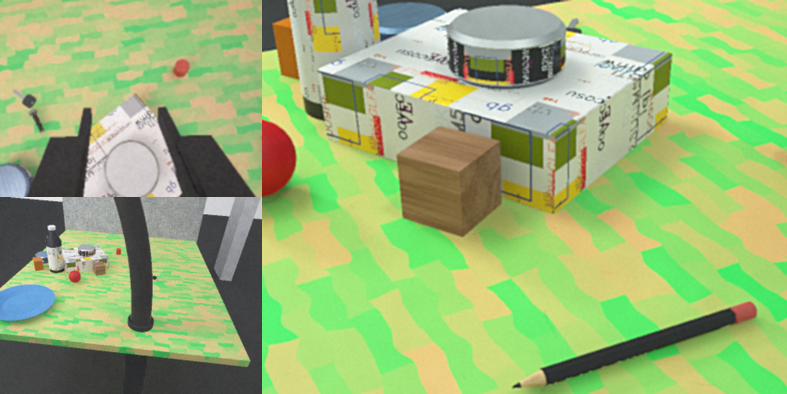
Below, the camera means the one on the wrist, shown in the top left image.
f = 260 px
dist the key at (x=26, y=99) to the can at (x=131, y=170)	26.7 cm
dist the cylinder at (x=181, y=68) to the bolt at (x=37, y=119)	30.3 cm
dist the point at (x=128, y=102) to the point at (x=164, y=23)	22.4 cm
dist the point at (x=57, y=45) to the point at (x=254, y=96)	42.4 cm
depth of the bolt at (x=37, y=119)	51.0 cm
